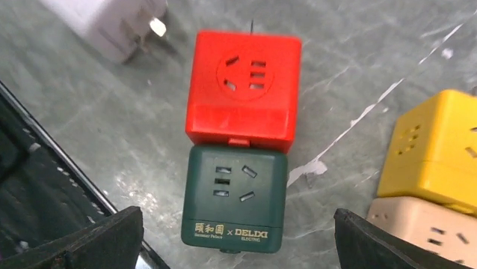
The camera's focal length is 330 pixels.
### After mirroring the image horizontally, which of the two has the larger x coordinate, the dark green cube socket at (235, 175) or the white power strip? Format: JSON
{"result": "the white power strip"}

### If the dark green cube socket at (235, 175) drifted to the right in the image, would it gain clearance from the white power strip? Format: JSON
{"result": "yes"}

